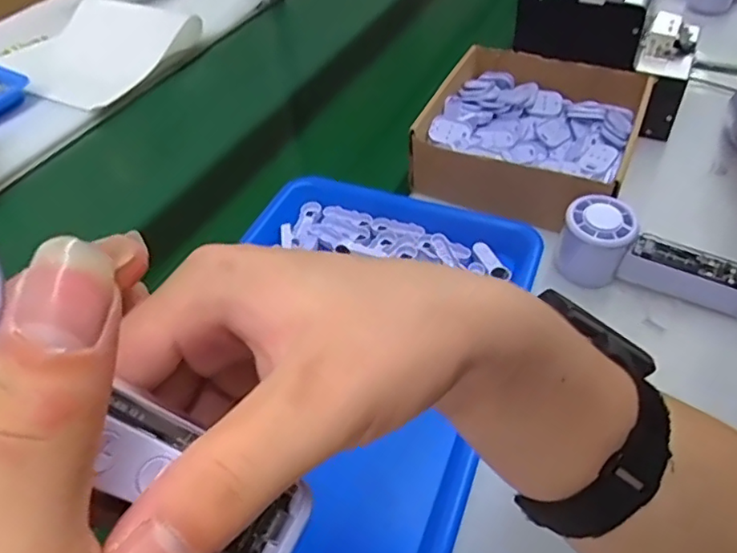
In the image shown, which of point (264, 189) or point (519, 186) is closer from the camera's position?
point (519, 186)

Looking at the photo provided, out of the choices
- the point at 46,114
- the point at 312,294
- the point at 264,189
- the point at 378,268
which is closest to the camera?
the point at 312,294

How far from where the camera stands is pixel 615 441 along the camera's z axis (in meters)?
0.24

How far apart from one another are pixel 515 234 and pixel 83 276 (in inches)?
17.18

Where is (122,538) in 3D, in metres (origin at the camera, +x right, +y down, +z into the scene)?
(-0.053, 0.056, 0.130)

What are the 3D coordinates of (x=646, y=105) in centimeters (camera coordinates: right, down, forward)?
(29.2, -17.9, 59.6)

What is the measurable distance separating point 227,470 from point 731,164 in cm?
61.7

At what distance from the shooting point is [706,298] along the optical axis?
1.481ft

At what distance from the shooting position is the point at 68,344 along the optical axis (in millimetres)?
110

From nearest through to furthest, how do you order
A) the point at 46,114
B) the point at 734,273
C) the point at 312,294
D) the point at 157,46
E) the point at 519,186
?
the point at 312,294 → the point at 734,273 → the point at 519,186 → the point at 46,114 → the point at 157,46

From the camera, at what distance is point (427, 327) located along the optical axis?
0.18 m

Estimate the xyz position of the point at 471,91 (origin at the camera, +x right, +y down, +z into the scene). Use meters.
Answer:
(0.112, -0.200, 0.626)

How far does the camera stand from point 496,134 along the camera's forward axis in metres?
0.61

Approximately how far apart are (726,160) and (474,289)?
52.0cm

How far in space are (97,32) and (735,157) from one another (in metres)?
0.86

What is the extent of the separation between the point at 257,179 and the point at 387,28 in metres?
0.44

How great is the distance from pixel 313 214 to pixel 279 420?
0.44 metres

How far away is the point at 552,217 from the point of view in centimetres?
52.6

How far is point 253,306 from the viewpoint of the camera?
0.555 ft

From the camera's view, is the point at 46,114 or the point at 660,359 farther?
the point at 46,114

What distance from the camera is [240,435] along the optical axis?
14.1cm

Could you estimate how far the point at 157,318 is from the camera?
0.17 metres
